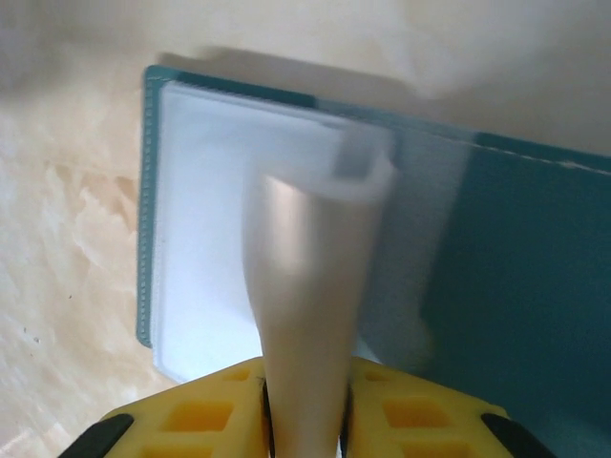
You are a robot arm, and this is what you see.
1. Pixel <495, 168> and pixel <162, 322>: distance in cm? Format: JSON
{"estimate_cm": 11.1}
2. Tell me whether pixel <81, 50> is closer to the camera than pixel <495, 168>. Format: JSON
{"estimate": false}
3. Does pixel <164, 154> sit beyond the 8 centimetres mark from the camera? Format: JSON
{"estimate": true}
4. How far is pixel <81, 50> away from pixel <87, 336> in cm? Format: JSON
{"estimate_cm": 12.4}
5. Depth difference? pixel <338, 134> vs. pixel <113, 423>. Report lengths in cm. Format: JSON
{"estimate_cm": 2.1}
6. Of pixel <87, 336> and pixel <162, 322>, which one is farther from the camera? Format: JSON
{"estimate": "pixel <87, 336>"}
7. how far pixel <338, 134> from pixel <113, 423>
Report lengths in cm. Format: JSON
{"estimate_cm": 6.9}
